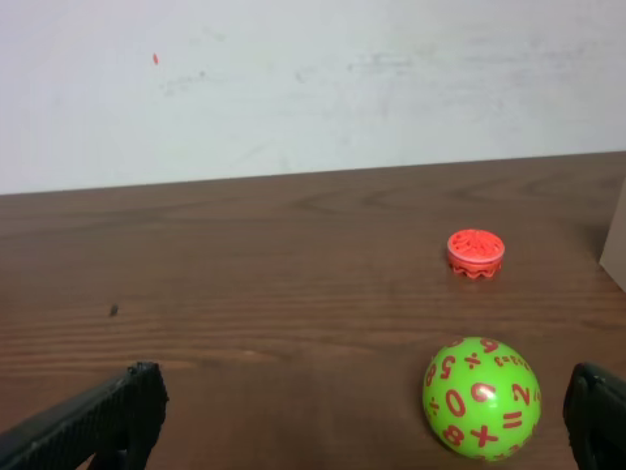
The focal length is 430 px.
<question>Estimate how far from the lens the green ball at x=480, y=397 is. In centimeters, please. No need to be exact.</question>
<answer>Roughly 21 cm from the viewpoint.</answer>
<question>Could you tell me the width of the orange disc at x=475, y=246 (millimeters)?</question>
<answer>Looks like 49 mm.</answer>
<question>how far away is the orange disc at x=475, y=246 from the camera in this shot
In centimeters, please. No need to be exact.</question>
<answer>It's roughly 39 cm from the lens.</answer>
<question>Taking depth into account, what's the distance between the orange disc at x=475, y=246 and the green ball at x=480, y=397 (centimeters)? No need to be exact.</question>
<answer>Around 20 cm, point to point.</answer>
